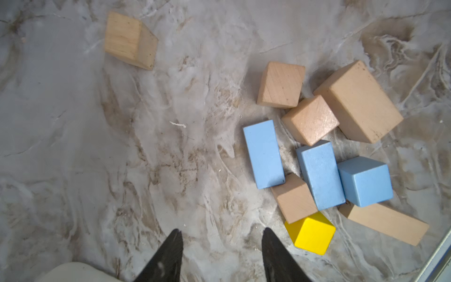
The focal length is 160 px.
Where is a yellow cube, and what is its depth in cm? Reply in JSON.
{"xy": [312, 231], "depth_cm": 14.6}
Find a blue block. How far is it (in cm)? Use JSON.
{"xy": [260, 132], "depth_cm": 15.1}
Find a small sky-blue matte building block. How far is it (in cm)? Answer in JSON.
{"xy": [364, 173], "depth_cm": 13.6}
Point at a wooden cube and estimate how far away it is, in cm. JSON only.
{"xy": [130, 41], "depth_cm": 13.1}
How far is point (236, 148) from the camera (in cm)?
16.9
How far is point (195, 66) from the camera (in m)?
0.159
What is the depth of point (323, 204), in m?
0.157
